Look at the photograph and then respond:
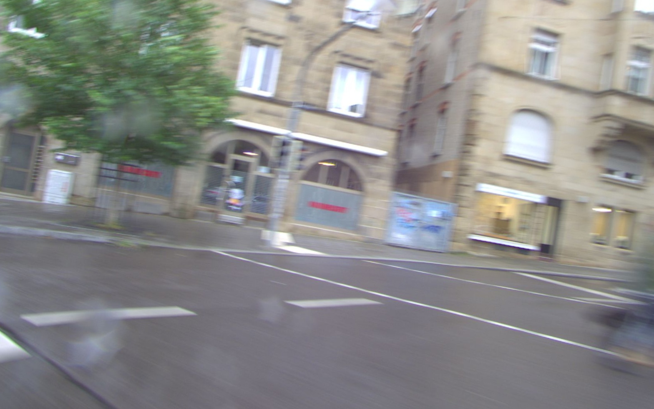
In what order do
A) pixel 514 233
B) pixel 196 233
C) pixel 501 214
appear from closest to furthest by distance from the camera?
pixel 196 233 < pixel 514 233 < pixel 501 214

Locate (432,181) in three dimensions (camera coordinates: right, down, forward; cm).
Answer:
(506, -106, 1956)

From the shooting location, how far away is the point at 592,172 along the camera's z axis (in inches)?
688

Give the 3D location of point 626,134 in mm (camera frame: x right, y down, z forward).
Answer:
(13169, -2969, 17687)

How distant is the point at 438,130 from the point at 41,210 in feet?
54.1

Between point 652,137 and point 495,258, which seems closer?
point 495,258

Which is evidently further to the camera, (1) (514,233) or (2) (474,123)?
(1) (514,233)

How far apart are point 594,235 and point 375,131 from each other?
10.7m

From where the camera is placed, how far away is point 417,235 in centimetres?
1645

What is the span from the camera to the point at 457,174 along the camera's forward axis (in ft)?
55.7

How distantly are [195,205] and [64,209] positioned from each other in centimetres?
405

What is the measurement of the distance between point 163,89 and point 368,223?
8783 mm

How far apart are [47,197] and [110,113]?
310 inches

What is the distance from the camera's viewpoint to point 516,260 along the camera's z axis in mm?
16580

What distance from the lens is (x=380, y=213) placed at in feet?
53.0

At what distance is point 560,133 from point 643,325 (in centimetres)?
1485

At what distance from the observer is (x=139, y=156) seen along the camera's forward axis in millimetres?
9834

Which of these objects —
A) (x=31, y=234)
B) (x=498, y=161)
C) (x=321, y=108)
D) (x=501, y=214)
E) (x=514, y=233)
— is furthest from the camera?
(x=501, y=214)

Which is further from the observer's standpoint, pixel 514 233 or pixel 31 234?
pixel 514 233

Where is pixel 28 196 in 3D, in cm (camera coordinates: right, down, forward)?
(-1043, -28, 1471)

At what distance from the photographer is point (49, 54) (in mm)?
8170

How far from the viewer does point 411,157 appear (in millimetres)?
23069

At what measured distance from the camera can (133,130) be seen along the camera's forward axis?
10.4 metres
